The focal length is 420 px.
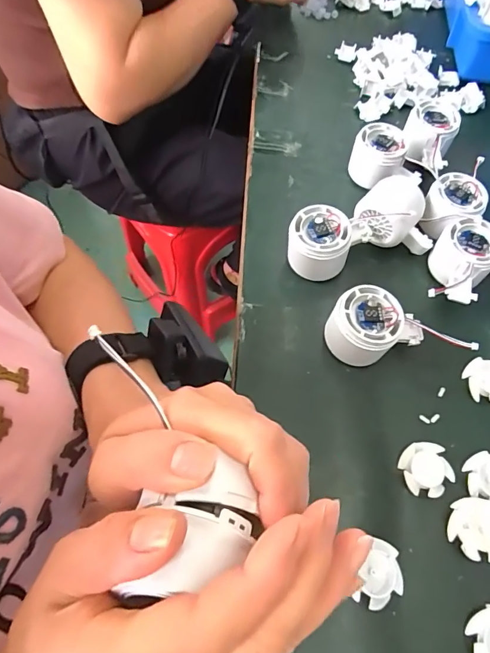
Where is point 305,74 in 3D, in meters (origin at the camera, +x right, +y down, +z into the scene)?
(0.087, -0.358, 0.559)

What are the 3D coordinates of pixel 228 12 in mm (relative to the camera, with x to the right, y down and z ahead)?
(-19, -396, 502)

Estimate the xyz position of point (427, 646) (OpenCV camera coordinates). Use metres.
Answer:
(0.126, 0.217, 0.285)

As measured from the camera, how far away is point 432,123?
441mm

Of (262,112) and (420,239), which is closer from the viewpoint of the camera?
(420,239)

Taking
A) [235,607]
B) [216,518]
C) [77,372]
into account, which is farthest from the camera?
[77,372]

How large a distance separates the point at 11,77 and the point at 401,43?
1.853 feet

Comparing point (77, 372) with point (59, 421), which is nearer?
point (59, 421)

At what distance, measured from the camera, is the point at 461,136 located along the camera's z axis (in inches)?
20.87

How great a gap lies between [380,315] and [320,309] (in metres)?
0.07

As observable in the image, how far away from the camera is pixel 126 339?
28.7 cm

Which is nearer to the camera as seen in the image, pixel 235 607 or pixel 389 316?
pixel 235 607

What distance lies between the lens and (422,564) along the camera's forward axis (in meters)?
0.31

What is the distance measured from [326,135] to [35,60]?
39.3cm

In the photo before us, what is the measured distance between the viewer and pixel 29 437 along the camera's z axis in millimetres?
223

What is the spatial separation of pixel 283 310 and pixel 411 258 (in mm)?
155

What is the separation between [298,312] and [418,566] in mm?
224

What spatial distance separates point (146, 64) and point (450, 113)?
354 millimetres

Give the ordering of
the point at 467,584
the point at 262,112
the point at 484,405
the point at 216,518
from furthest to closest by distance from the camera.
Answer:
the point at 262,112
the point at 484,405
the point at 467,584
the point at 216,518

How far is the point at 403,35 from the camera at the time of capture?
0.56 meters

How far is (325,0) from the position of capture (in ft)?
2.06

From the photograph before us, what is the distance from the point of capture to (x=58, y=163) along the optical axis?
0.69 m

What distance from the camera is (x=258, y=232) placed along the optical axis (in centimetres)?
42.6
